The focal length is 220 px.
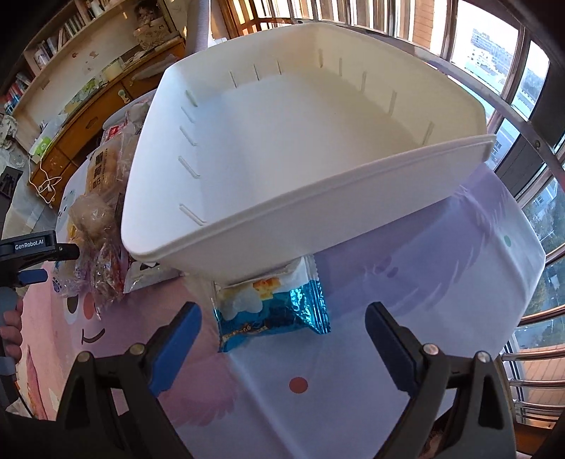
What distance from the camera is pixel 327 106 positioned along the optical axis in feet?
0.724

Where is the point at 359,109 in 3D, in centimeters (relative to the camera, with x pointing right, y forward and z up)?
(9.2, 21.1, 16.0)

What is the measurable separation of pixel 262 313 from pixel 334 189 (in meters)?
0.084

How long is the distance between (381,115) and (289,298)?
0.225m

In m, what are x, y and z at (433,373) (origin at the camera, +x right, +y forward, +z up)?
(0.052, 0.050, -0.045)

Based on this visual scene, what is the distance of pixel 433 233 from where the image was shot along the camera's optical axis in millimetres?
144

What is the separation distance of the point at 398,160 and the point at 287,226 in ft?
0.179

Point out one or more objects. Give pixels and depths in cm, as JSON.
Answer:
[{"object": "blue packet", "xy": [272, 311], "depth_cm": 12.3}, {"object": "white bin", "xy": [300, 198], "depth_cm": 7.4}]

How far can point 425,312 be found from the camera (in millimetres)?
124

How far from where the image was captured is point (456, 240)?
0.138 metres

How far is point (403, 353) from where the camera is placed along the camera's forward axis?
67 mm

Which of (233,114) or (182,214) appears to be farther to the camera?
(233,114)

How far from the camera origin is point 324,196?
79mm

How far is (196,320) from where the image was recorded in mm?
102

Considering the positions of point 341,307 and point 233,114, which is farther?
point 233,114

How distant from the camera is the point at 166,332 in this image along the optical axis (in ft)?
0.256

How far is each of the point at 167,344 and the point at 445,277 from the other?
182mm

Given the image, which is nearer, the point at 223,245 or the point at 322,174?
the point at 223,245
